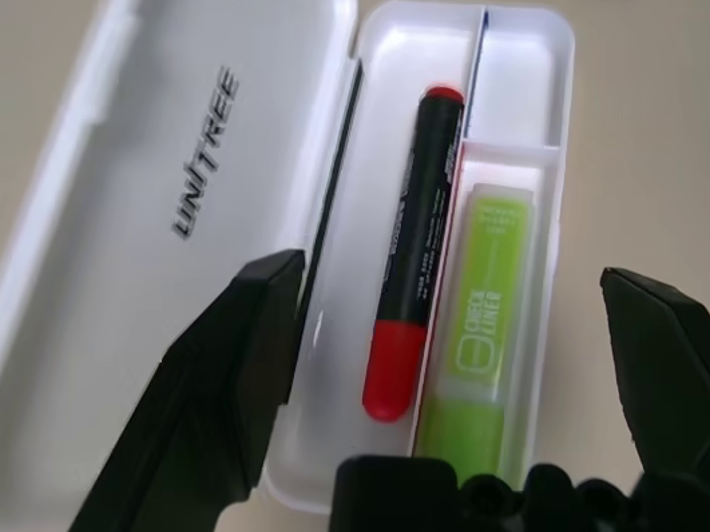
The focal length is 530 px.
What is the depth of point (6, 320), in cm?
10.9
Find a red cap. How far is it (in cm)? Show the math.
Position in the image: (395, 370)
Edge pixels: (384, 422), (402, 320)
Span in the image = √((402 - 384)² + (422 - 320)²) = 104 px
True span ≈ 3.4 cm
Depth = focal length · true span / span in the image = 530 · 3.4 / 104 = 17.3 cm
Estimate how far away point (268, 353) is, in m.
0.097
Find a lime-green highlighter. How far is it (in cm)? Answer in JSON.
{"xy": [486, 322], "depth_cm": 17.9}
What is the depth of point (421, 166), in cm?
19.7
